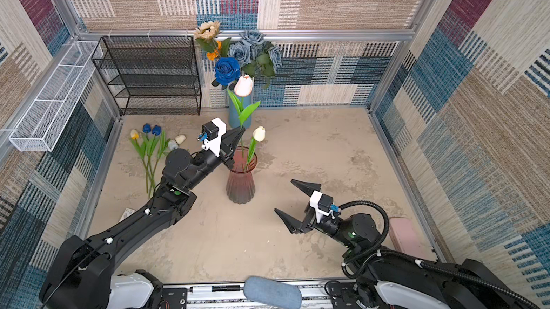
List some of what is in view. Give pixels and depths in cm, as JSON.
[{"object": "dark red glass vase", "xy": [240, 188], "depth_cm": 99.9}, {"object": "orange marigold flower", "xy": [213, 56], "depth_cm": 96.0}, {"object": "cream sunflower", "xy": [205, 34], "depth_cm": 86.8}, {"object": "dark blue rose", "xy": [227, 69], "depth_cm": 71.7}, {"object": "pink rectangular pad", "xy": [405, 237], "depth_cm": 84.1}, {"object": "black corrugated cable hose", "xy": [436, 268], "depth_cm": 49.9}]
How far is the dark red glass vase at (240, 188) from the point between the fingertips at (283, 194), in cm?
29.7
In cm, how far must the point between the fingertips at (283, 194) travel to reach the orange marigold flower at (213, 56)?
54.6
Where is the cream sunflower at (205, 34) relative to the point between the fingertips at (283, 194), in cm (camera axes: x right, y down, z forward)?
-23.1, -49.2, 14.1
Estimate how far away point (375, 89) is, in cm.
122.4
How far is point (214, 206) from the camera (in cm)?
93.6
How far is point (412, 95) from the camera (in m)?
1.013
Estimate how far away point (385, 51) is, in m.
1.073
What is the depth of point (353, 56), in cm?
109.5
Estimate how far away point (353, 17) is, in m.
0.956
